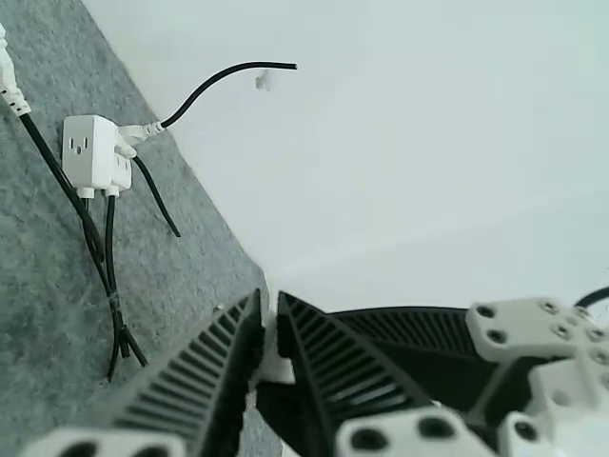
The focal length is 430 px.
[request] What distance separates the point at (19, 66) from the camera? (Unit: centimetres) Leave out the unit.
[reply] 28.7
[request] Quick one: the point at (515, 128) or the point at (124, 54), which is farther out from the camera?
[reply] point at (515, 128)
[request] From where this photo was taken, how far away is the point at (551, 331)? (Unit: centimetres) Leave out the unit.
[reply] 12.9
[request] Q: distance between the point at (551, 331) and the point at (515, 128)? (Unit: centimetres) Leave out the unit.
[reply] 51.0
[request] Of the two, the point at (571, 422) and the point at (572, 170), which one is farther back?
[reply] point at (572, 170)
